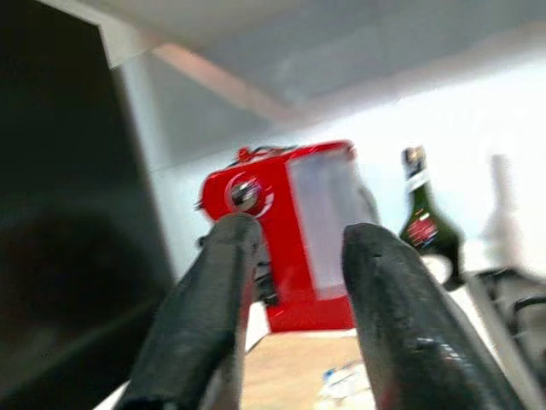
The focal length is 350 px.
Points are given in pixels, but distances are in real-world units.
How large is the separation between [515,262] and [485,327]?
95 mm

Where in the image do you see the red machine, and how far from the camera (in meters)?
(298, 230), 0.510 meters

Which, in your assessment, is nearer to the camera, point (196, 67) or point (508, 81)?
point (508, 81)

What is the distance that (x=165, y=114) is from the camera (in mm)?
839

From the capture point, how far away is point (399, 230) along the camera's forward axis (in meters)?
0.646

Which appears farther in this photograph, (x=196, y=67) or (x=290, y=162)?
(x=196, y=67)

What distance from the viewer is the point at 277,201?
0.513 meters

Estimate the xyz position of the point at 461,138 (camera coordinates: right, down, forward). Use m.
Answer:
(0.330, -0.108, 0.590)

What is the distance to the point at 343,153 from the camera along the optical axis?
51.5 centimetres

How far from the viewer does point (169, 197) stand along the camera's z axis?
0.866m

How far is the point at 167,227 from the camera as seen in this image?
2.891ft

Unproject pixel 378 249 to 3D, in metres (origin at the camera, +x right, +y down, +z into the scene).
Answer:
(0.024, 0.011, 0.077)

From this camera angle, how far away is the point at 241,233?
8.3 centimetres

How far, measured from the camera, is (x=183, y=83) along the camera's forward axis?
81.1cm

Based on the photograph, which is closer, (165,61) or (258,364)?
(258,364)

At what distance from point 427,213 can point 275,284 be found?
10.61 inches

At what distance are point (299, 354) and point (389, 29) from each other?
22.21 inches
